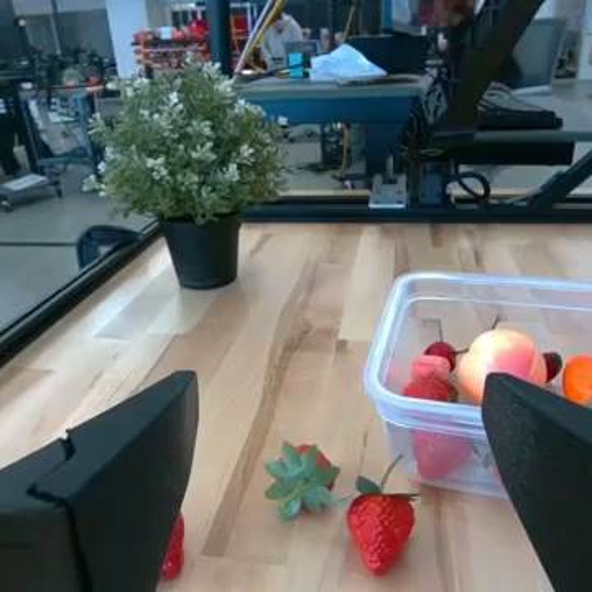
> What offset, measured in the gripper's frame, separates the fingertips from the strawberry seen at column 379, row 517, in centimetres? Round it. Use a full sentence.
Relative to the jaws and in their own frame, the strawberry seen at column 379, row 517 is 3 cm right, 13 cm down and 11 cm forward.
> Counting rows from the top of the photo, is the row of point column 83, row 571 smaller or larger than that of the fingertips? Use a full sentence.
The row number is larger for point column 83, row 571.
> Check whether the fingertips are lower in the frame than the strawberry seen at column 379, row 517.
No.
